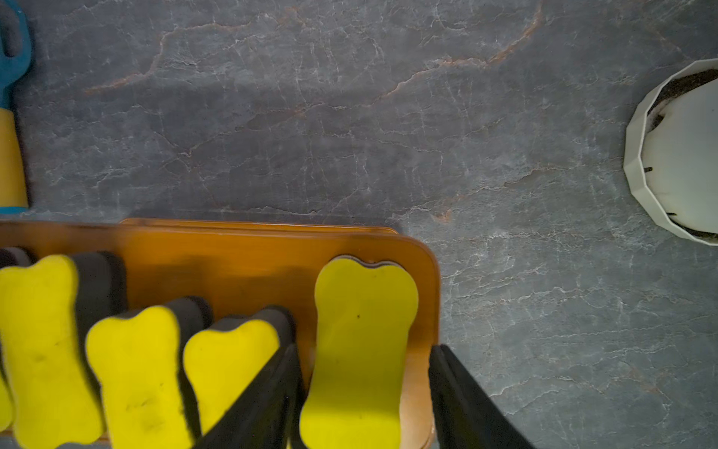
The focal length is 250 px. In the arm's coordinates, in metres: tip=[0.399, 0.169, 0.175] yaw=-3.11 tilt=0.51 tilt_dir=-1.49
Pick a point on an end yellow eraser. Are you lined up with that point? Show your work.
End yellow eraser: at (365, 296)
Spot straight below the gripper: (362, 362)
Offset right in the picture: about 0.001 m
Offset up in the picture: about 0.022 m
Picture right, in the arm's axes = (cos(yaw), sin(yaw)) = (cos(-3.11), sin(-3.11)) = (-1.000, -0.032)
Picture up, in the arm's axes = (-sin(yaw), cos(yaw)) = (0.032, -1.000)
Move = offset right * picture right + offset up * picture up = 0.001 * (-1.000, -0.032) + 0.022 * (0.032, -1.000) = (0.000, -0.022) m
Goal = tip + move = (0.399, 0.169) + (0.000, -0.022) = (0.399, 0.147) m
Distance to move = sqrt(0.000^2 + (-0.022)^2) = 0.022 m
Lined up (within 0.02 m)? 0.022 >= 0.02, so no
